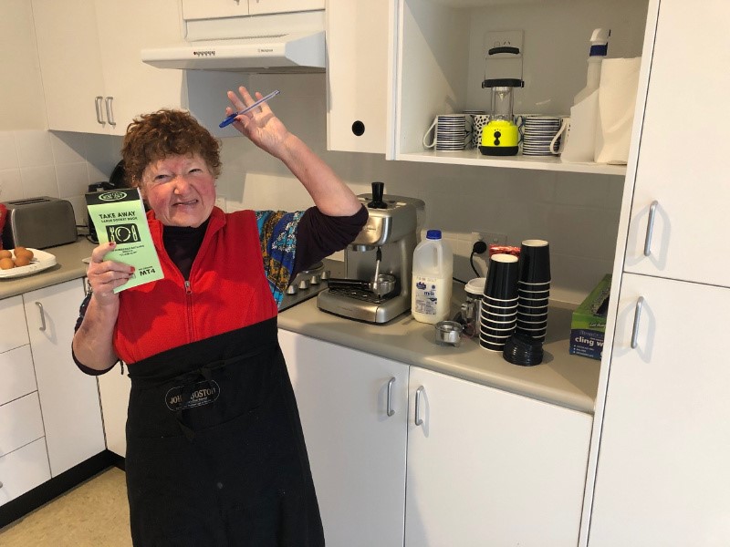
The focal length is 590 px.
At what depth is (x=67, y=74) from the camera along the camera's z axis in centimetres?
249

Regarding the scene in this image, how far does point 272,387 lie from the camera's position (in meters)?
1.38

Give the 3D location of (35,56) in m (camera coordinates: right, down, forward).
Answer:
(-1.44, -0.95, 2.59)

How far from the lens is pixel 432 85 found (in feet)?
5.77

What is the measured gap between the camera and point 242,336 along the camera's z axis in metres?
1.32

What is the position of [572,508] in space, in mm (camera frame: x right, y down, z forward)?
(506, 573, 1448)

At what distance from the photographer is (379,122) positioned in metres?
1.73

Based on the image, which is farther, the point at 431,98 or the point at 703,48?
the point at 431,98

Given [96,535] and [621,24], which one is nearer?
[621,24]

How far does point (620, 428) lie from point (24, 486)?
6.90 ft

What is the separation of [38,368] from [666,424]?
2.07 m

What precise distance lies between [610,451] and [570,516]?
0.71 feet

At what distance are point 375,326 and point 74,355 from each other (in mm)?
804

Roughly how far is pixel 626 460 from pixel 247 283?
945mm

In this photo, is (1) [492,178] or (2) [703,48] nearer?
(2) [703,48]

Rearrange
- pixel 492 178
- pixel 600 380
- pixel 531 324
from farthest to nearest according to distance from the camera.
pixel 492 178
pixel 531 324
pixel 600 380

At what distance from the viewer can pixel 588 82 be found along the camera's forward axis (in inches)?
56.6

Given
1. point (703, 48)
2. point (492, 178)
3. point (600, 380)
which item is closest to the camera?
point (703, 48)

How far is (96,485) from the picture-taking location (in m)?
2.46

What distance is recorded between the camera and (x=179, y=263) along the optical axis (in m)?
1.29

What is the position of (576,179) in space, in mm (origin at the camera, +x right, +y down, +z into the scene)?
(649, -290, 1826)

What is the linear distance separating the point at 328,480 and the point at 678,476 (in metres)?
1.00

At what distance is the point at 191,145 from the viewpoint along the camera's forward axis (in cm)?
122
